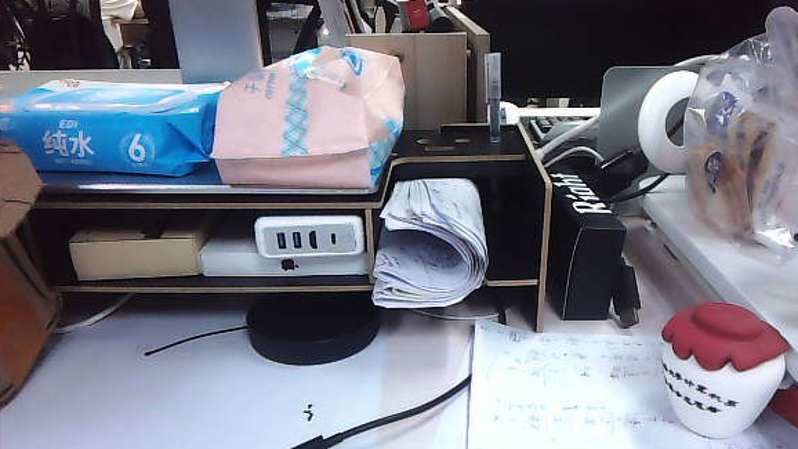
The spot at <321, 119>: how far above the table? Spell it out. Sixteen centimetres
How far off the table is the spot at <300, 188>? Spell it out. Twelve centimetres
